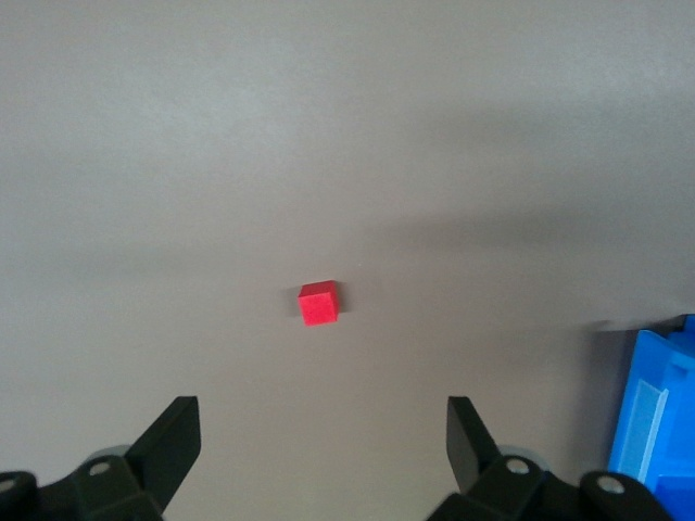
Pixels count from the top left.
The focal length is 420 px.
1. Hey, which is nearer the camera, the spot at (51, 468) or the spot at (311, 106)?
The spot at (311, 106)
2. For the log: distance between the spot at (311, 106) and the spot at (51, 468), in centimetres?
60.2 centimetres
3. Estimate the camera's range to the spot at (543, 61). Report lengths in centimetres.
37.9 centimetres
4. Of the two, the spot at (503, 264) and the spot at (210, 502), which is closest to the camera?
The spot at (503, 264)
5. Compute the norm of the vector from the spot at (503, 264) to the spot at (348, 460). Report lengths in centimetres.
31.8 centimetres
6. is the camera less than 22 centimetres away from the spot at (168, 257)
No
